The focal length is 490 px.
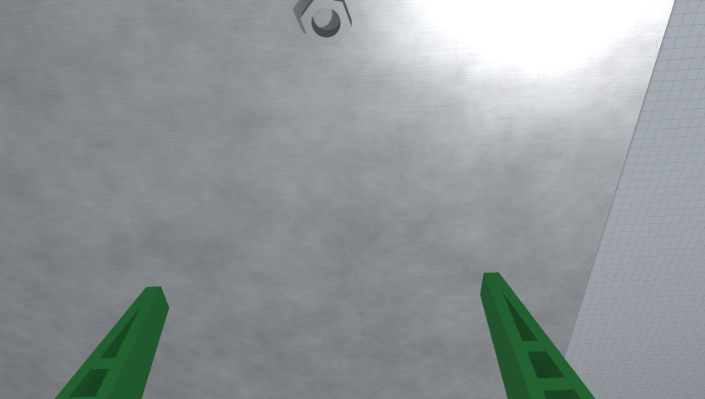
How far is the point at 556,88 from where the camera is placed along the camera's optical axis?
0.397 metres

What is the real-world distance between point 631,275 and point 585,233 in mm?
1575

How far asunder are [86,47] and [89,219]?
0.576 ft

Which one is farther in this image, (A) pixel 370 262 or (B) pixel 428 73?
(A) pixel 370 262

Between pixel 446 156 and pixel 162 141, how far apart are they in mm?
249

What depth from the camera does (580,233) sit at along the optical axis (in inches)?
19.14

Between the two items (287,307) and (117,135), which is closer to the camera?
(117,135)

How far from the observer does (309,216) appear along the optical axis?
0.475m

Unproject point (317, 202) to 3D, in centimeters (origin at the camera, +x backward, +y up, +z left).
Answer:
(-46.5, -0.3, 3.3)

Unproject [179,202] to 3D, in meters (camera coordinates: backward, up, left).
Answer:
(-0.465, -0.003, 0.163)

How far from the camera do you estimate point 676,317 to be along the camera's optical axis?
1955mm

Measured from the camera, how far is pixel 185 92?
400 millimetres

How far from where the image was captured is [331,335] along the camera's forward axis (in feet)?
1.899

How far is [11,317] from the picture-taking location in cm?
56.3

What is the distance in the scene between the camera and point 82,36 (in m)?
0.373

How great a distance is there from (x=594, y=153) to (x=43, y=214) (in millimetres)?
515

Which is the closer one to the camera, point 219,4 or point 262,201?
point 219,4
